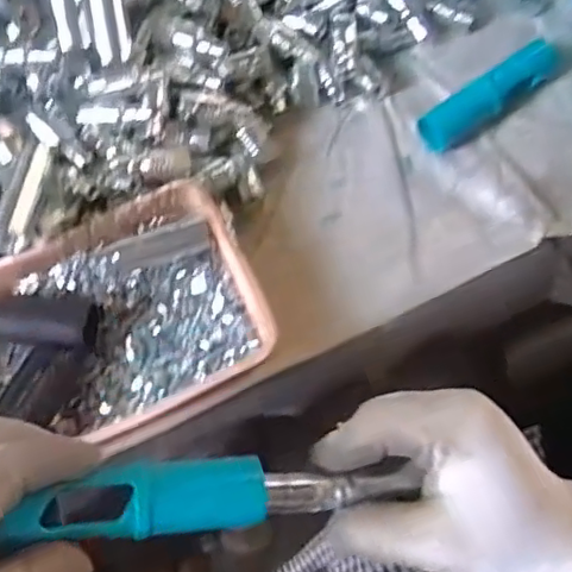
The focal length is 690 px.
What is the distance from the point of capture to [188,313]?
452mm

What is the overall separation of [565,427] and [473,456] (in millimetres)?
940

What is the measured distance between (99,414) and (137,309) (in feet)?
0.231

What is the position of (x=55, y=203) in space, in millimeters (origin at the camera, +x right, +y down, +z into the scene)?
(-155, -55, 454)

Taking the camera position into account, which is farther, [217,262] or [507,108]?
[507,108]

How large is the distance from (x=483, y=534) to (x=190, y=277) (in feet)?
0.791

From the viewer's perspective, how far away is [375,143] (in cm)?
52.4

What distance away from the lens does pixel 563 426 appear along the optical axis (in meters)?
1.162

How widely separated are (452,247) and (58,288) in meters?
0.272

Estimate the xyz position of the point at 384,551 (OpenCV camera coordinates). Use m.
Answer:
(0.044, 0.118, 0.314)

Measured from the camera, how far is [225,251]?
449 millimetres

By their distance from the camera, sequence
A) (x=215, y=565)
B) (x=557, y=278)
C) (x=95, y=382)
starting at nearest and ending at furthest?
1. (x=95, y=382)
2. (x=557, y=278)
3. (x=215, y=565)

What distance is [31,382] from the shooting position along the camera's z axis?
410 millimetres

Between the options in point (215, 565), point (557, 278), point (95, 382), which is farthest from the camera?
point (215, 565)

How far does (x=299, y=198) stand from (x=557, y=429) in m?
0.851

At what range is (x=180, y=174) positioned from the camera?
18.42 inches

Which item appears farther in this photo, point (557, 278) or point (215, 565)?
point (215, 565)

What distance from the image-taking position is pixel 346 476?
1.098 feet

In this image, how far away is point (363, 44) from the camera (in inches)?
21.02

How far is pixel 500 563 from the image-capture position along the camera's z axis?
317 millimetres

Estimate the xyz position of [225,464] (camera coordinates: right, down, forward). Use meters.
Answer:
(-0.028, 0.080, 0.315)

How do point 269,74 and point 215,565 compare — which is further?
point 215,565

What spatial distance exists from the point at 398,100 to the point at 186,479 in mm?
354
